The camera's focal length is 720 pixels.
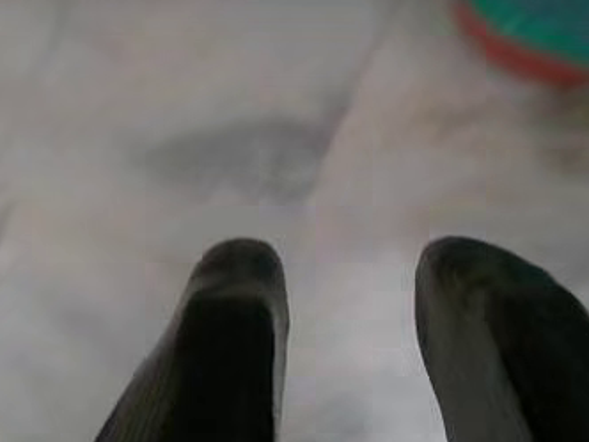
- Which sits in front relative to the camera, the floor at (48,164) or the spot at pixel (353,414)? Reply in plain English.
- From the camera's viewpoint, the closer of the floor at (48,164) and the spot at pixel (353,414) is the spot at pixel (353,414).
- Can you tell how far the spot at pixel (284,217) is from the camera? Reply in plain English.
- The distance from the camera to the spot at pixel (284,217) is 68.5 cm.
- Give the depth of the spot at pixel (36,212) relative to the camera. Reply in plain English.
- The distance between the lens and the spot at pixel (36,212) is 71.3 cm.
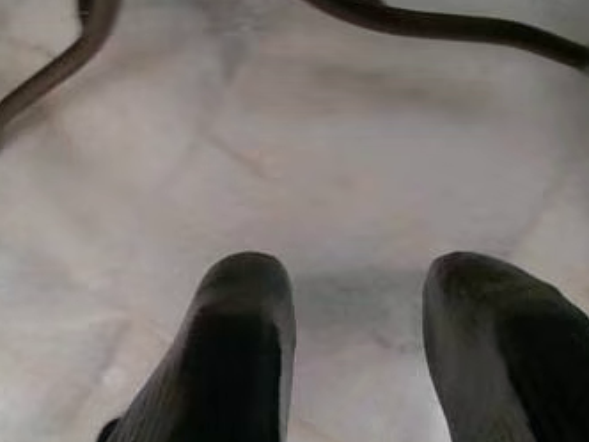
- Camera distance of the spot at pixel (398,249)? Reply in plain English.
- The camera is separated from the spot at pixel (398,249) by 67.1 cm.
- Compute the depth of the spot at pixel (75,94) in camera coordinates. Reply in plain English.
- Seen from the camera, the spot at pixel (75,94) lies at a depth of 77.3 cm.
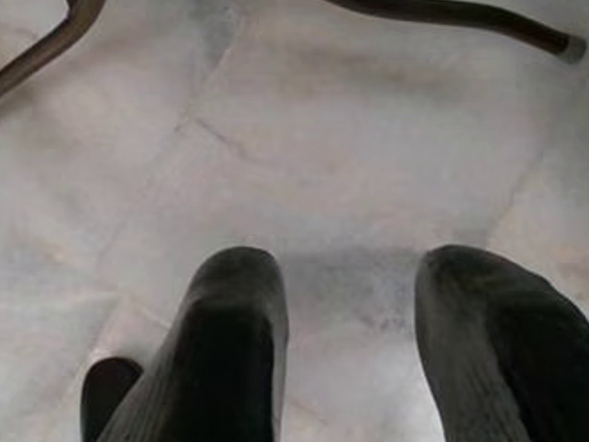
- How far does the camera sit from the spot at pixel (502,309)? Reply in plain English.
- The spot at pixel (502,309) appears at a camera distance of 7.4 cm.
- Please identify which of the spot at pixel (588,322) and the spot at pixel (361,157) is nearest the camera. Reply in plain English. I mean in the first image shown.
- Looking at the spot at pixel (588,322) and the spot at pixel (361,157), the camera sits closer to the spot at pixel (588,322).
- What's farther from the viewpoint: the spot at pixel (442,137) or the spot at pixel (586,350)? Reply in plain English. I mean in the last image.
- From the camera's viewpoint, the farther of the spot at pixel (442,137) and the spot at pixel (586,350) is the spot at pixel (442,137).
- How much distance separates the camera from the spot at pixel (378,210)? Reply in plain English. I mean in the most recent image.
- Along the camera's viewing axis, the spot at pixel (378,210) is 69.3 cm out.
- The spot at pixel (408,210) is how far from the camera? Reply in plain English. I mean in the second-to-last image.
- Measured from the camera, the spot at pixel (408,210) is 67.9 cm away.
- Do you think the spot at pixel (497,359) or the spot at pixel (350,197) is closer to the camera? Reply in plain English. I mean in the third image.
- Comparing the spot at pixel (497,359) with the spot at pixel (350,197), the nearer to the camera is the spot at pixel (497,359).
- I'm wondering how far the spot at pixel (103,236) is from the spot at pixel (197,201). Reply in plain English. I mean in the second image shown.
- From the spot at pixel (197,201) to the spot at pixel (103,236) it is 10.3 cm.
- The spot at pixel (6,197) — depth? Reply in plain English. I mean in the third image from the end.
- The scene depth at the spot at pixel (6,197) is 72.2 cm.
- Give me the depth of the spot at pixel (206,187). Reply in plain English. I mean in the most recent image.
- The camera is separated from the spot at pixel (206,187) by 71.8 cm.
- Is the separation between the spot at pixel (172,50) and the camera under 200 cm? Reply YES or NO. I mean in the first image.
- YES
